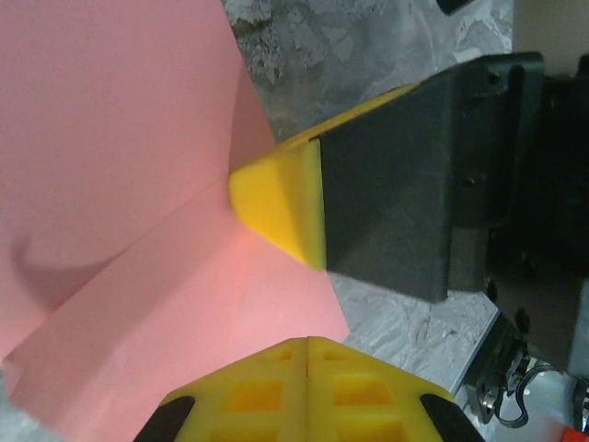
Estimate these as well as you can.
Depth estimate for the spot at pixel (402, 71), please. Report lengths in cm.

The spot at pixel (402, 71) sits about 16.8 centimetres away.

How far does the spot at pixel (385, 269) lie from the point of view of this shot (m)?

Somewhere near 0.095 metres.

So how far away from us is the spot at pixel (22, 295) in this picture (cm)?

The spot at pixel (22, 295) sits about 8.7 centimetres away.

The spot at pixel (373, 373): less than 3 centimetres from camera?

No

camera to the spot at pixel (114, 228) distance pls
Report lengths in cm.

Roughly 9.9 centimetres.

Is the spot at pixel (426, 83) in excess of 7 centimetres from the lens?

Yes

